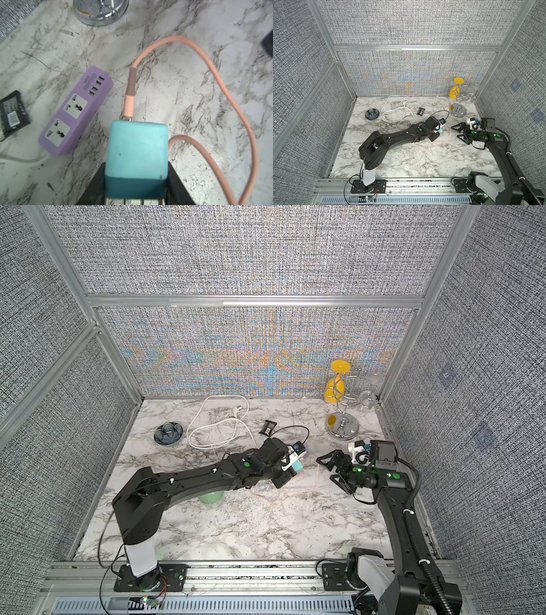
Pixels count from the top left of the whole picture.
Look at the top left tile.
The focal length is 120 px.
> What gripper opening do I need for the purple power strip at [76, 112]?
2.2 in
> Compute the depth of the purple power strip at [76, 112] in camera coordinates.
8.0 in
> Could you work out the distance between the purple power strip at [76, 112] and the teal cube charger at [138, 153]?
6.4 in
